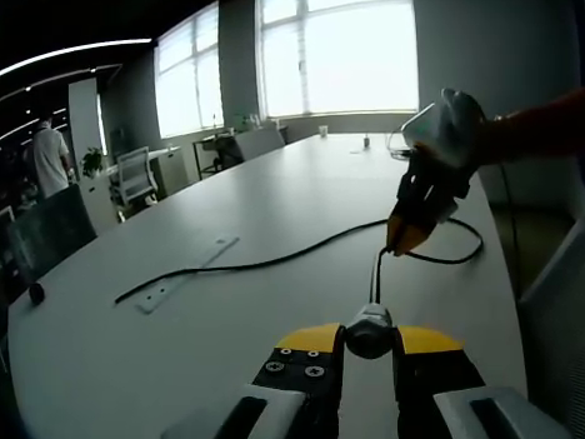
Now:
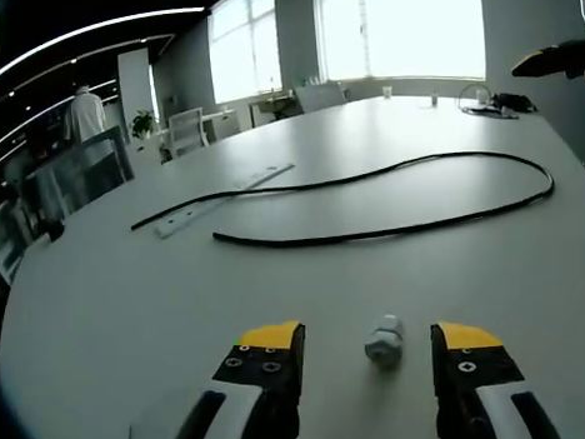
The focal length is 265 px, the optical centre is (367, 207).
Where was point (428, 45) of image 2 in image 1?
[363, 81]
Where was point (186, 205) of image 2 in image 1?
[158, 281]
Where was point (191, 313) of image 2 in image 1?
[193, 376]
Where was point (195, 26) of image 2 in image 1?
[142, 58]
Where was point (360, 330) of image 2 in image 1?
hidden
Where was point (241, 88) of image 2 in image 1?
[185, 124]
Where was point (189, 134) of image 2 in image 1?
[136, 173]
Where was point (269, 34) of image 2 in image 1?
[212, 69]
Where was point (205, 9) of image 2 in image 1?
[152, 40]
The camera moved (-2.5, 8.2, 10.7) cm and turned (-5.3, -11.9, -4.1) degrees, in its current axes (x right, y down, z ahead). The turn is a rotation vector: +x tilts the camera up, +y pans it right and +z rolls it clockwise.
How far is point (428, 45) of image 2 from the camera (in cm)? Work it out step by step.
In image 1: (363, 81)
Lens distortion: too large to triangulate
Estimated depth ≈ 209.8 cm
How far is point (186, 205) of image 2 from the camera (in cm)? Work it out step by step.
In image 1: (158, 281)
Lens distortion: too large to triangulate
Estimated depth ≈ 38.7 cm
